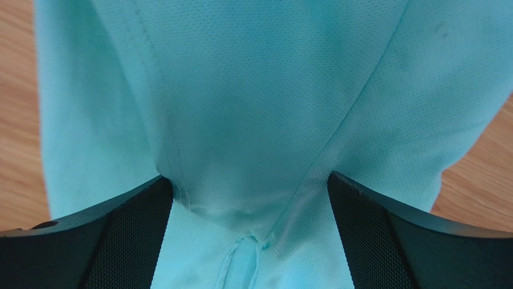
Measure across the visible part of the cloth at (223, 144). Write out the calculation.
Physical size ~ 23.5 cm
Opposite edges: (41, 144), (471, 144)
Apparent size = 471 - 41 = 430 px
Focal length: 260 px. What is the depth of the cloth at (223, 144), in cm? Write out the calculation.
Depth = focal length * physical size / apparent size = 260 * 23.5 / 430 = 14.2 cm
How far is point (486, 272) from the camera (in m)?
0.052
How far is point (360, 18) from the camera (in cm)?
11.7
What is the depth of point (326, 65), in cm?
12.6
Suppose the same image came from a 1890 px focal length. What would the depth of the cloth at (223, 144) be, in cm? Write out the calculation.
Depth = focal length * physical size / apparent size = 1890 * 23.5 / 430 = 103.3 cm
